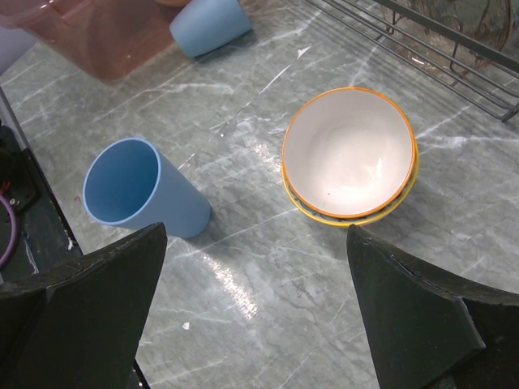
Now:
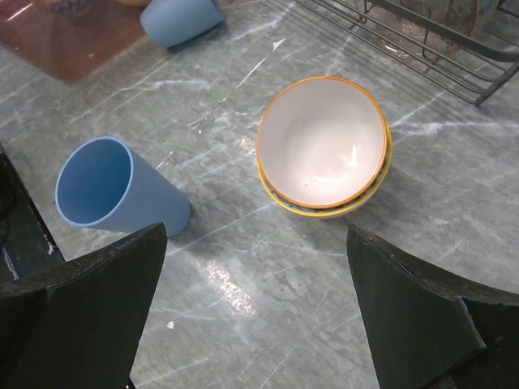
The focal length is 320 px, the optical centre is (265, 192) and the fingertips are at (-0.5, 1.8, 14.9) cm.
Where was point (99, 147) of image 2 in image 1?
[127, 147]
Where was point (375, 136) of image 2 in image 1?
[402, 149]
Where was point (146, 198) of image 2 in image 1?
[170, 199]
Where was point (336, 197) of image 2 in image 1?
[359, 207]
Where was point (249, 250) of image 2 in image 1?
[267, 256]
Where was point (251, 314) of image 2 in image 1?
[267, 320]
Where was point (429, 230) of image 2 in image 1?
[450, 244]
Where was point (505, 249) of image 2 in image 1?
out of view
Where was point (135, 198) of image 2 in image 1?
[161, 199]
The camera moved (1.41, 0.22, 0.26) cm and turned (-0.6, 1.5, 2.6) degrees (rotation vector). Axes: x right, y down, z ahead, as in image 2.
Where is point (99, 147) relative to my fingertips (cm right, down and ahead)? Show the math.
In image 1: (127, 147)
Lens distortion: small
Without the rotation = (127, 147) rotated by (0.6, -1.5, -2.6) degrees = (115, 150)
Parallax in x = 115 - 99 = 16 px
Pixels from centre = 115 - 265 = -150 px
Depth = (focal length * move right - pixels from centre * move ahead) / parallax = (320 * 1.41 - (-150) * 0.26) / 16 = (451.2 - (-39)) / 16 = 490.2 / 16 = 30.6 cm
Right of the camera ~ -16.0 cm
Down from the camera ~ -4.4 cm
From the fingertips = (right, down, depth) - fingertips = (-16.0, -4.4, 30.6) - (-0.5, 1.8, 14.9) = (-15.5, -6.2, 15.7) cm
If I closed now, would that point be between the fingertips? no
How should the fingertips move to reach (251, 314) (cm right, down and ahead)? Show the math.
In image 1: (267, 320)
Lens distortion: small
Without the rotation = (267, 320) rotated by (0.6, -1.5, -2.6) degrees = (264, 316)
Parallax in x = 264 - 251 = 13 px
Pixels from centre = 264 - 265 = -1 px
Depth = (focal length * move right - pixels from centre * move ahead) / parallax = (320 * 1.41 - (-1) * 0.26) / 13 = (451.2 - (-0.26)) / 13 = 451.46 / 13 = 34.7 cm
Right of the camera = (x - centre x) * depth / focal length = (251 - 265) * 34.7 / 320 = -1.5 cm
Down from the camera = (y - centre y) * depth / focal length = (314 - 192) * 34.7 / 320 = 13.2 cm
From the fingertips = (right, down, depth) - fingertips = (-1.5, 13.2, 34.7) - (-0.5, 1.8, 14.9) = (-1.0, 11.4, 19.8) cm
If I closed now, would that point be between the fingertips? no
